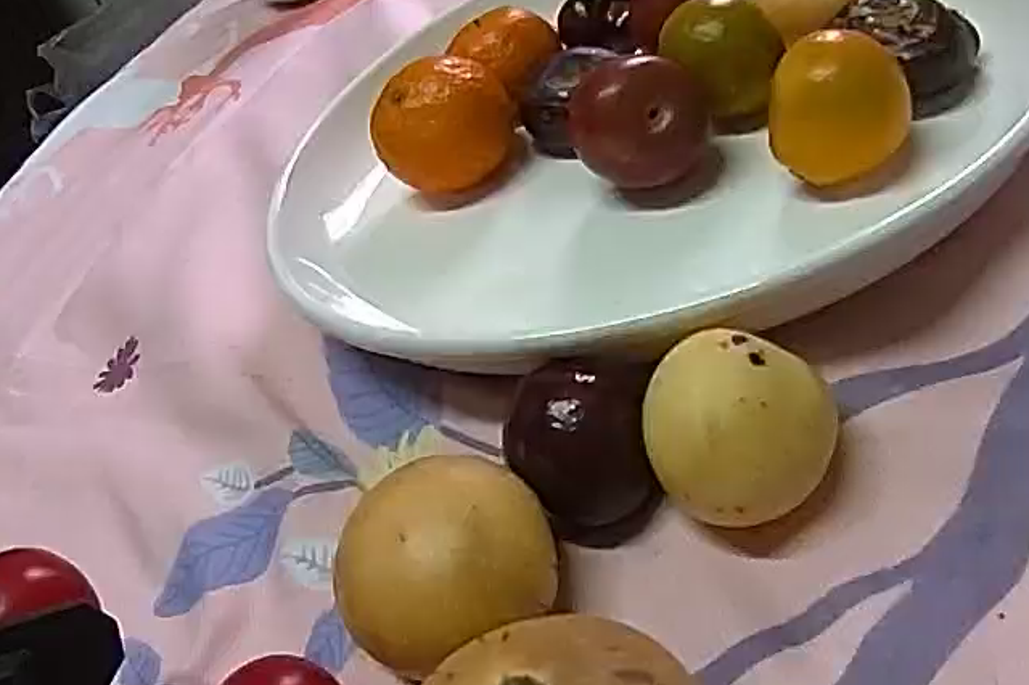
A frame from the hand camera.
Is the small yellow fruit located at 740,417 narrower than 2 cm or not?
no
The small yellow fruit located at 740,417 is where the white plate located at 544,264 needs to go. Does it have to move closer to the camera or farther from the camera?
closer
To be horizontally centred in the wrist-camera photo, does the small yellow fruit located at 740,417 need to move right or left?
left
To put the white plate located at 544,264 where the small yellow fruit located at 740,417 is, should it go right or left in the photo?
right
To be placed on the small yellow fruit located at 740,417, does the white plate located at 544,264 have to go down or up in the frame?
down
